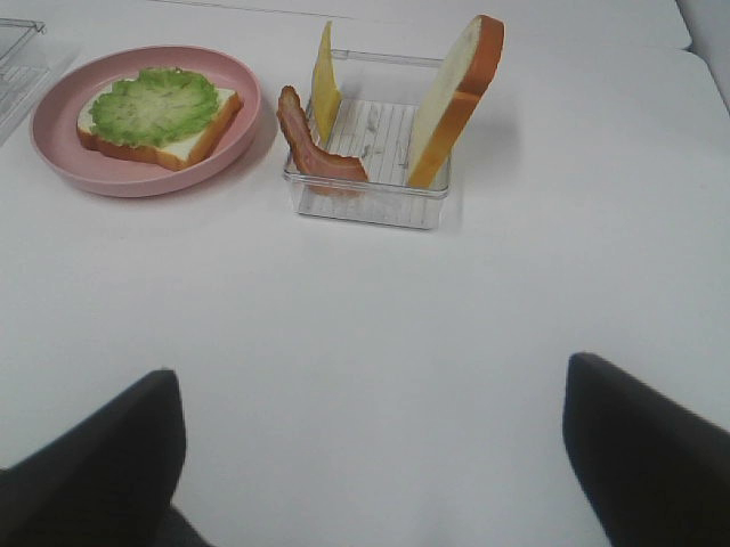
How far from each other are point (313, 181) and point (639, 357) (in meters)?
0.269

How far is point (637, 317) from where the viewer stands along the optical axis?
42.0 centimetres

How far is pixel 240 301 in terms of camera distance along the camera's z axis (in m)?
0.426

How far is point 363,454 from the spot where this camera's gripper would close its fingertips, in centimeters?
25.0

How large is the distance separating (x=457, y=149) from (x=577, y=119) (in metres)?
0.133

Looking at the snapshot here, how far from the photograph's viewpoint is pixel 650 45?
2.166 feet

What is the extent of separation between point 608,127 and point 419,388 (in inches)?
13.70

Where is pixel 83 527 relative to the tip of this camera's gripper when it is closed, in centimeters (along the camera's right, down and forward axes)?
(-3.9, 0.7, -4.0)

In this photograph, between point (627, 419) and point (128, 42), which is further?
point (128, 42)

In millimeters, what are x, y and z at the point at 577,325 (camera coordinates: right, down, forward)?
(154, 52, 414)

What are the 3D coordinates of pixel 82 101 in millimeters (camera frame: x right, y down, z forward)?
(-274, -147, 560)

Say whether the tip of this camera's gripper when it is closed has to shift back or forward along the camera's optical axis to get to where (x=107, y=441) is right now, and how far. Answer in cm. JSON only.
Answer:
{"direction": "back", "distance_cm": 3.2}

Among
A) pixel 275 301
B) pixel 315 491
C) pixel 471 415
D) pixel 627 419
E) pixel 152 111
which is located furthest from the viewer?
pixel 152 111

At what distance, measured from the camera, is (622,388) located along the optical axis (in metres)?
0.100

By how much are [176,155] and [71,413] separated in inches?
8.91

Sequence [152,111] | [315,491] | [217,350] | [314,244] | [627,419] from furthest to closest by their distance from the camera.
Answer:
[152,111] > [314,244] > [217,350] > [315,491] > [627,419]

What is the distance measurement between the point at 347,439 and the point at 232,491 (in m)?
0.074

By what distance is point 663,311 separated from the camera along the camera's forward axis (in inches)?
16.67

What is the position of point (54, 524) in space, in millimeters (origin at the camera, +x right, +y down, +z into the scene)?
(-39, 34, 73)

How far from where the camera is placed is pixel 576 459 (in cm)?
11.6

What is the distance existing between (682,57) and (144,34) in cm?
61.1

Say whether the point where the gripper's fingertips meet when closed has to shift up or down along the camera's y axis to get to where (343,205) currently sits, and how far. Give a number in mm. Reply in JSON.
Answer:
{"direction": "up", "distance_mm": 70}

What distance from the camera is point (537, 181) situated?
20.23 inches

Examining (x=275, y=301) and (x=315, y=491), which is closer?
(x=315, y=491)

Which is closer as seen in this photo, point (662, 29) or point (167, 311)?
point (167, 311)

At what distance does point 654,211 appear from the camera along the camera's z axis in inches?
19.30

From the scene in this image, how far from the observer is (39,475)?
0.079m
